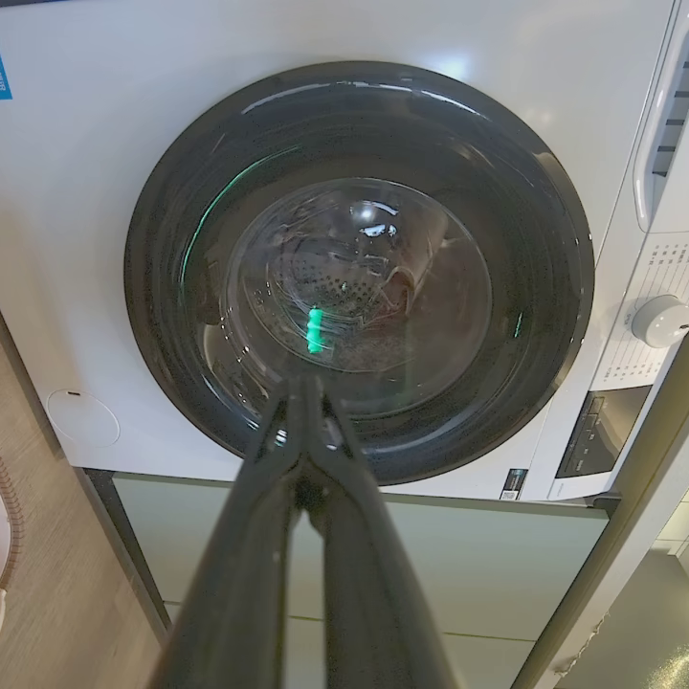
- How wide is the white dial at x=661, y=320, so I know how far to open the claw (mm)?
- approximately 56mm
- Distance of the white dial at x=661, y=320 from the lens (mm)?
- approximately 466mm
